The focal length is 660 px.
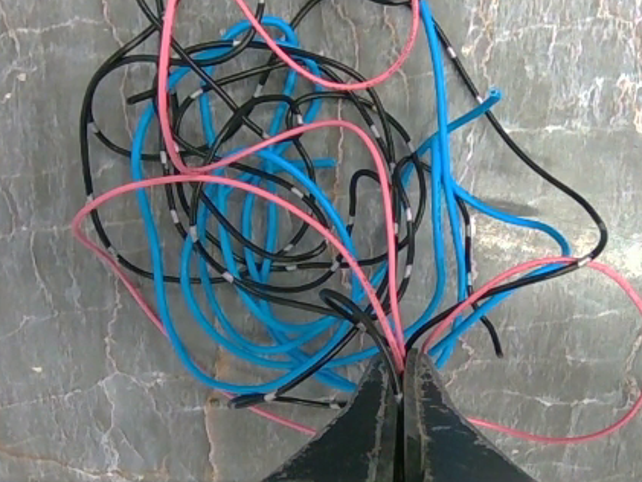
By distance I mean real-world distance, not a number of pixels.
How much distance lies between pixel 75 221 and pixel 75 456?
69 millimetres

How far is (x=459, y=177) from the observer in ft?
0.54

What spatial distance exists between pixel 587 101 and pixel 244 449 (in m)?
0.13

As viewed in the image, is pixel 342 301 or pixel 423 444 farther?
pixel 342 301

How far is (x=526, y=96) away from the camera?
157 millimetres

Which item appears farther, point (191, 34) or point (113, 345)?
point (113, 345)

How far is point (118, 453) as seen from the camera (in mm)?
191

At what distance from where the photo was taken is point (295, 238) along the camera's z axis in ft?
0.55

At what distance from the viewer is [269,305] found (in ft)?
0.57

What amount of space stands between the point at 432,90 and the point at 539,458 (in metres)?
0.11

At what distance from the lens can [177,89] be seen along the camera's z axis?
0.16 metres

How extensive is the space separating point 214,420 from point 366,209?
7.4cm

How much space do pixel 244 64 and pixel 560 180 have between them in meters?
0.08

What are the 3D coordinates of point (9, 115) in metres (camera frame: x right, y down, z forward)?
(-0.072, -0.029, 0.168)

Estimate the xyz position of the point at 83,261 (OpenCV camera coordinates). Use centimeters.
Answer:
(-6.0, 0.6, 17.7)

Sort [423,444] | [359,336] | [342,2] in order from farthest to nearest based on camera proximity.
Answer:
[359,336] > [342,2] > [423,444]

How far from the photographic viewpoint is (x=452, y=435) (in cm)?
9.3

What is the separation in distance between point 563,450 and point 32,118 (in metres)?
0.17

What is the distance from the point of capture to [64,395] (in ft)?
0.61

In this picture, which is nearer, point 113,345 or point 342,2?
point 342,2

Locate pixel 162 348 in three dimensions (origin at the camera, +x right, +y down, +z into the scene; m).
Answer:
(-0.042, 0.029, 0.182)

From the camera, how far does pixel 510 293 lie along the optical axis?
17.0 centimetres

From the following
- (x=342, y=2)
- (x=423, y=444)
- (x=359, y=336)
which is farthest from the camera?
(x=359, y=336)
